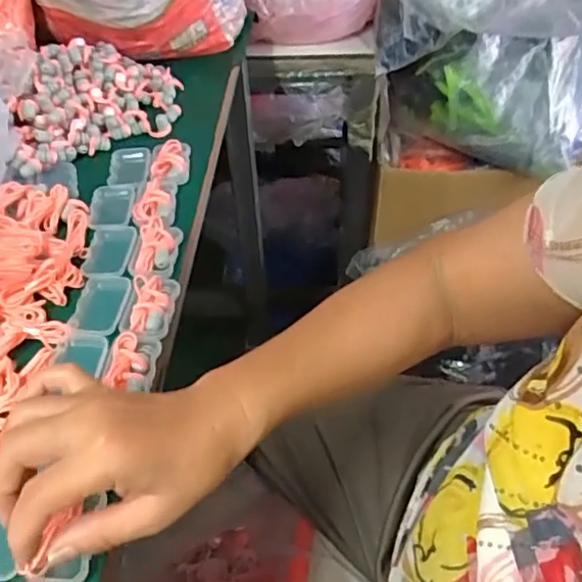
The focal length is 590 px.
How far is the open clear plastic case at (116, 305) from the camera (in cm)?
45.0
